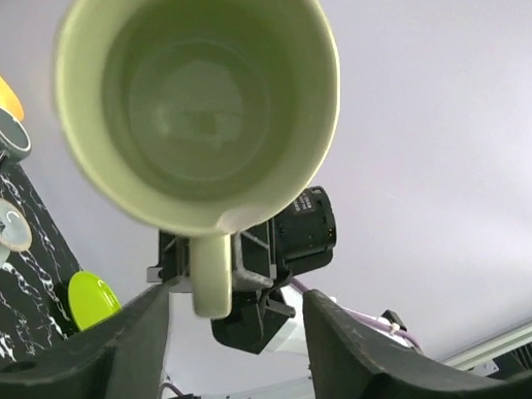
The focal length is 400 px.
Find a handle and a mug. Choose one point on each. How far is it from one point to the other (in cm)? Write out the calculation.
Handle: at (210, 253), depth: about 14.6 cm
Mug: at (198, 112), depth: about 15.2 cm
Offset in the image plane: about 5.3 cm
Depth offset = 15.2 - 14.6 = 0.6 cm
Total distance = sqrt(offset in the image plane^2 + depth offset^2) = sqrt(5.3^2 + 0.6^2) = 5.3 cm
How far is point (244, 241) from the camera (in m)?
0.23
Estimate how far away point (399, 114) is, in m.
0.72
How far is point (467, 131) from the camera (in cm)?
72.4
